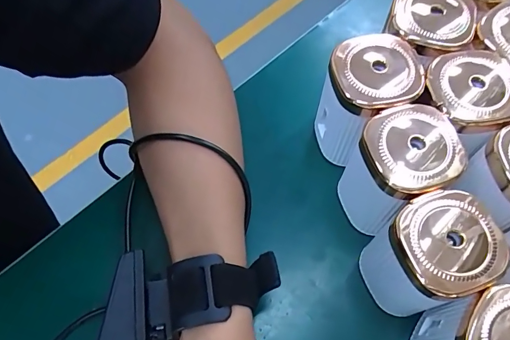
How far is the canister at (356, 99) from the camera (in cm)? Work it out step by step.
Edge pixels: (317, 143), (415, 50)
Actual span ≈ 9.3 cm
Apparent span = √((415 − 317)² + (143 − 50)²) = 135 px
Focal length ≈ 380 px
Distance = focal length × actual span / apparent span = 380 × 9.3 / 135 = 26.2 cm
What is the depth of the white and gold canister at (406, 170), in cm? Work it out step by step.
Edge pixels: (340, 204), (453, 125)
Actual span ≈ 8.8 cm
Apparent span = √((453 − 340)² + (204 − 125)²) = 138 px
Distance = focal length × actual span / apparent span = 380 × 8.8 / 138 = 24.2 cm
